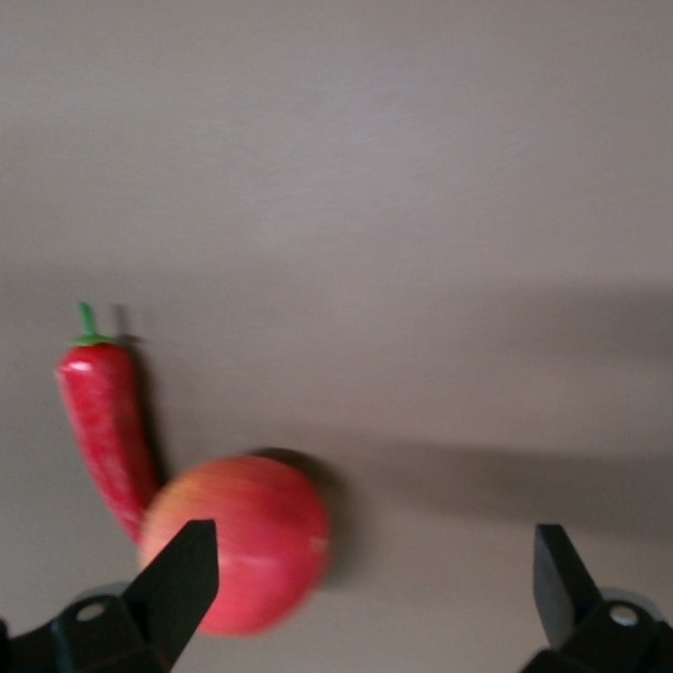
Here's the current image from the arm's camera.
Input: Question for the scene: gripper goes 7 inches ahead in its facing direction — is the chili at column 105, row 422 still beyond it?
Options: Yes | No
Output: No
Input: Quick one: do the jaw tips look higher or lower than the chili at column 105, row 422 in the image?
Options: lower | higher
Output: lower
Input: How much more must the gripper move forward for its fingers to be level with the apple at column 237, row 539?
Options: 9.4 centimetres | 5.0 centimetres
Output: 5.0 centimetres
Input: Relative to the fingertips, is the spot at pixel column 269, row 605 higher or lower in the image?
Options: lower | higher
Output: lower
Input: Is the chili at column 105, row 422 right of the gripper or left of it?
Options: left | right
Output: left
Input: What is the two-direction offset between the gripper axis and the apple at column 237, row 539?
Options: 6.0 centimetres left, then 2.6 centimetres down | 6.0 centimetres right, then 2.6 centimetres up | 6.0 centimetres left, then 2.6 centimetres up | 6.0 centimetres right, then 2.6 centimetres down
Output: 6.0 centimetres left, then 2.6 centimetres down
